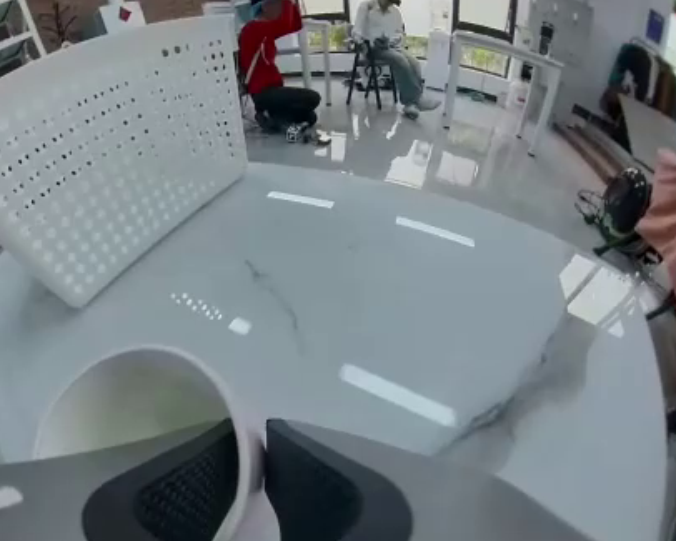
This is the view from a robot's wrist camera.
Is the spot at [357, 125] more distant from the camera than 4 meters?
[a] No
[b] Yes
[a] No
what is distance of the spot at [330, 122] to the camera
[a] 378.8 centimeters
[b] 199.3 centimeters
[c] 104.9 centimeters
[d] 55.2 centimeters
[b] 199.3 centimeters
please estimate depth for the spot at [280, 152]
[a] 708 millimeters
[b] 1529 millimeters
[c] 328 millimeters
[b] 1529 millimeters
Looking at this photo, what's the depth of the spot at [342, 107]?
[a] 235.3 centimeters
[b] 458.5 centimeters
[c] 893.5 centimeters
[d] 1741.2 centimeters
[a] 235.3 centimeters
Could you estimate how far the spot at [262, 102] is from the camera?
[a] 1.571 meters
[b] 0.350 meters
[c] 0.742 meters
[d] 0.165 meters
[a] 1.571 meters
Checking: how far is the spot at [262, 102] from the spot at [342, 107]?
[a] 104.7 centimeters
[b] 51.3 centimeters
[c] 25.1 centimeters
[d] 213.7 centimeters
[a] 104.7 centimeters
